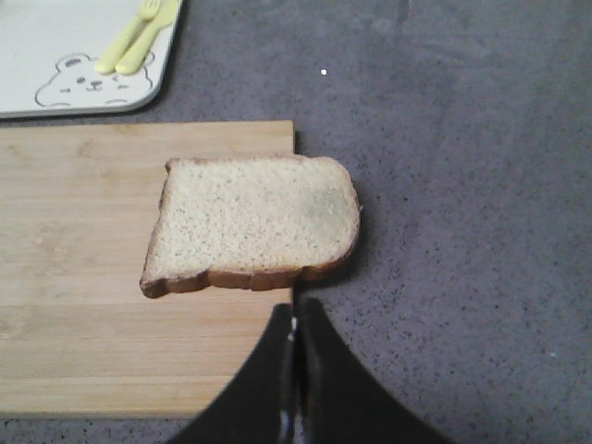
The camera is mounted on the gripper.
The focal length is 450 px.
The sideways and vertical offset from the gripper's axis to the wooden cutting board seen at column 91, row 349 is 12 cm to the left and 10 cm down.
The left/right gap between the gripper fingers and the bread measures 3 cm to the left.
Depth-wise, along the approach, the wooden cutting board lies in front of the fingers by 13 cm.
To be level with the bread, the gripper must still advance 18 cm.
